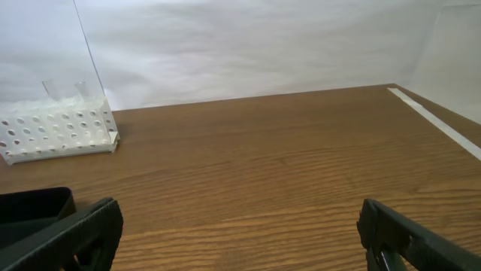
Q1. How far must I translate sideways so my jaws align with the rack seen at (56, 131)?
A1. 13.1 in to the left

Q2. what is distance of the rack seen at (56, 131) to the camera
A2. 16.4 in

